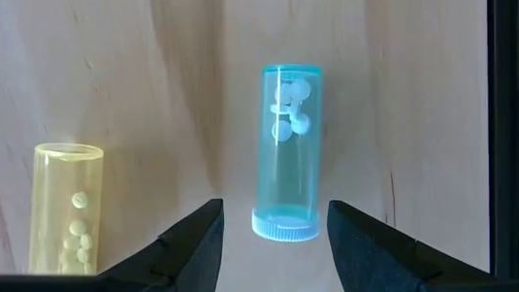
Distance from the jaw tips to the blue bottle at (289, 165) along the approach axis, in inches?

0.2 in.

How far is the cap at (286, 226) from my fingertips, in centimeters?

0.4 cm.

